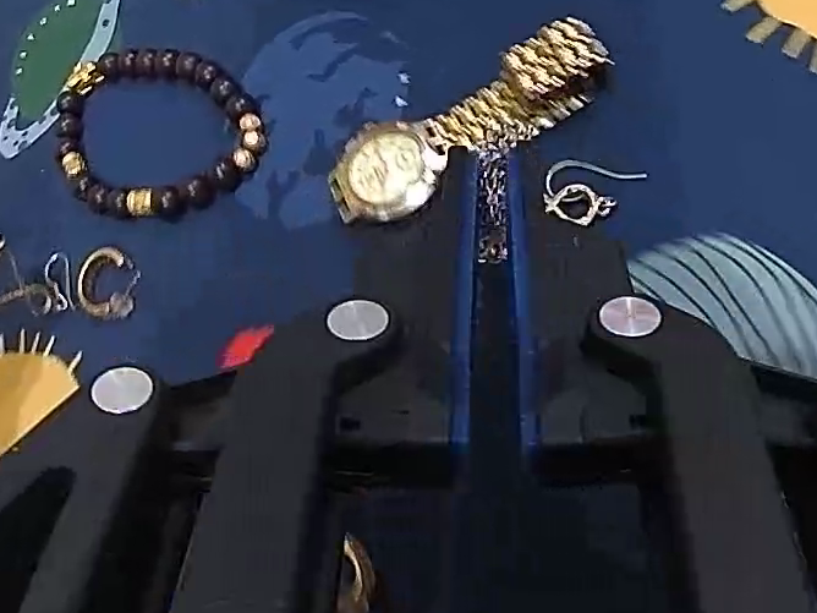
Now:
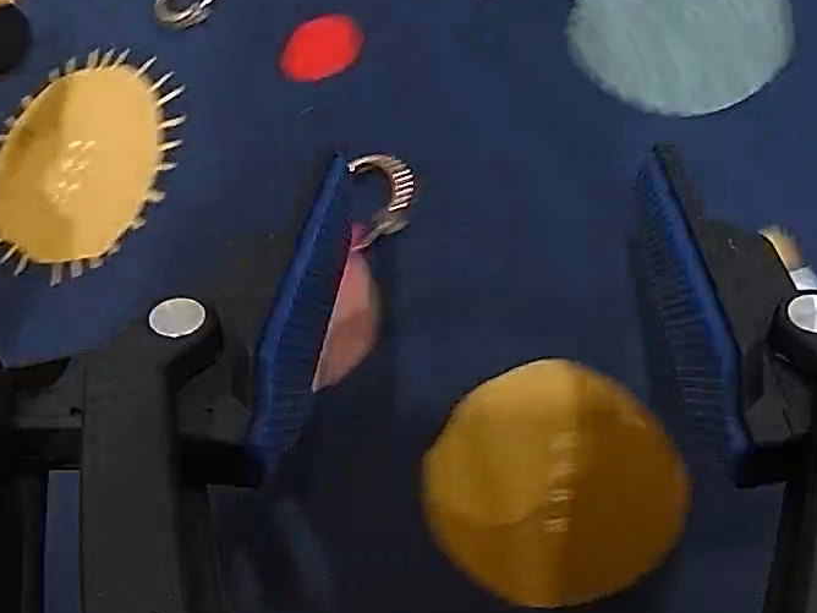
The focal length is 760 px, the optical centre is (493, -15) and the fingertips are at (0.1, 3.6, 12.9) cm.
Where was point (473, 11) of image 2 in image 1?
[437, 340]
